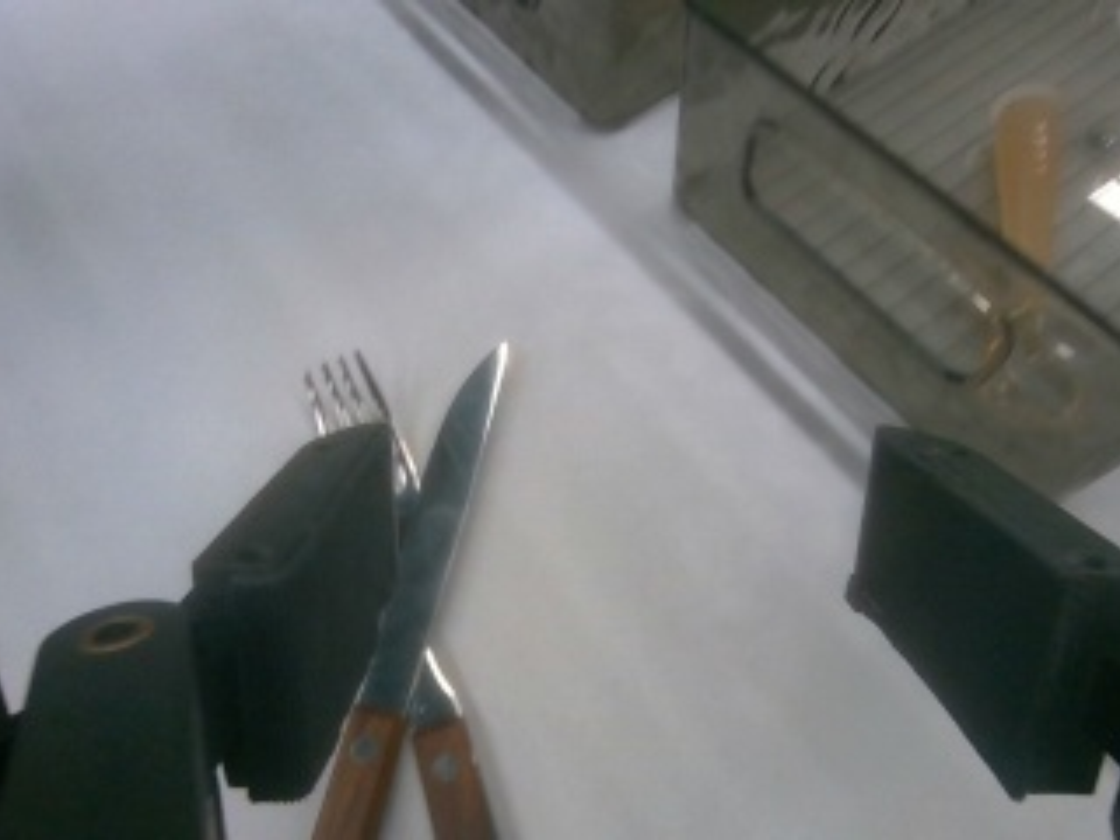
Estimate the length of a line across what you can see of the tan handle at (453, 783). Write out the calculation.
True size ≈ 1.3 cm
Edges: (424, 791), (478, 777)
Apparent size = √((478 − 424)² + (791 − 777)²) = 56 px
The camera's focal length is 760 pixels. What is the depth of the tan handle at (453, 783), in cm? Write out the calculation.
Depth = focal length × true size ÷ apparent size = 760 × 1.3 ÷ 56 = 17.6 cm
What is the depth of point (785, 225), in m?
0.21
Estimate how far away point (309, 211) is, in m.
0.27
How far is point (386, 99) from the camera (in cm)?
29.2
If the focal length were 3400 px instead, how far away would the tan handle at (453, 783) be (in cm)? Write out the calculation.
Depth = focal length × true size ÷ apparent size = 3400 × 1.3 ÷ 56 = 78.9 cm
